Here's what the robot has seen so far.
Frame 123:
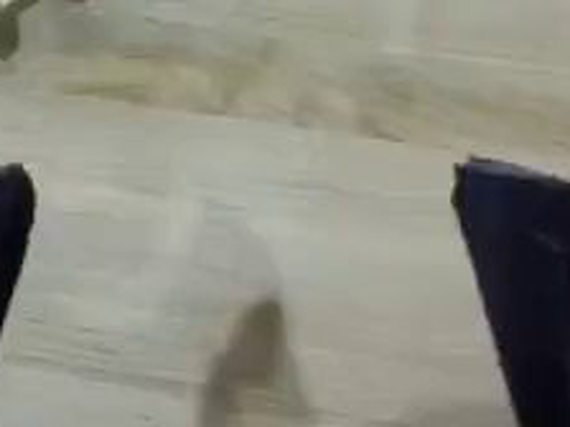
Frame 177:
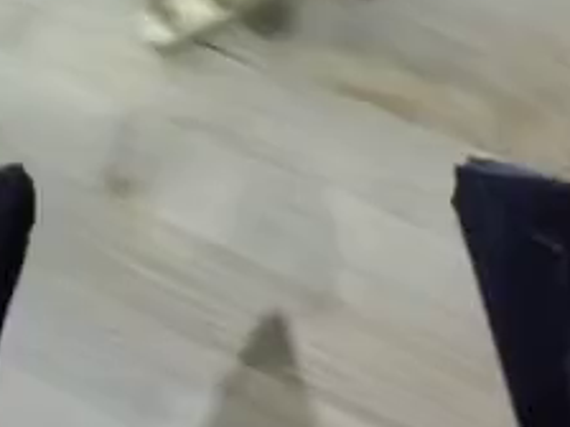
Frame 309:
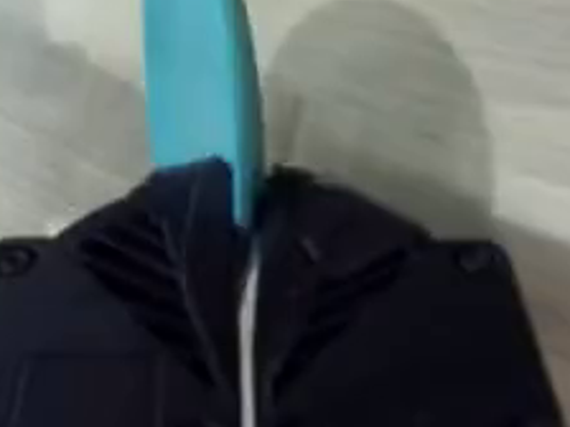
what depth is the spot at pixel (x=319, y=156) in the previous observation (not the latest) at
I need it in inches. 17.8 in
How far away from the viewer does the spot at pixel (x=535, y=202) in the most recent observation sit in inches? 11.5 in
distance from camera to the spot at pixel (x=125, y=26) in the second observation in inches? 18.7 in
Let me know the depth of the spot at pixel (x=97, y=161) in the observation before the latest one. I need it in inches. 18.1 in
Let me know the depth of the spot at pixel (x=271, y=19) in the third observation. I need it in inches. 13.5 in
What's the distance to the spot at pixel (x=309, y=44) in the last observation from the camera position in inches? 13.2 in
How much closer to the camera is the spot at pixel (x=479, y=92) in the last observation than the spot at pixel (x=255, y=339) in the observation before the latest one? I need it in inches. 5.1 in
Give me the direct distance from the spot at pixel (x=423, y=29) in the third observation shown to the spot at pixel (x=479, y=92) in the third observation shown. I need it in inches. 1.2 in
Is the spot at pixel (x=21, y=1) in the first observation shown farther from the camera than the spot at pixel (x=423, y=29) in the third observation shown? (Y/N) Y
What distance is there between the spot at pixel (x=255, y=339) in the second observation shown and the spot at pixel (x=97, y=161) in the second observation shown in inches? 4.6 in
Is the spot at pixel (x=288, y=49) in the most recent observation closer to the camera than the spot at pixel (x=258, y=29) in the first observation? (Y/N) Y
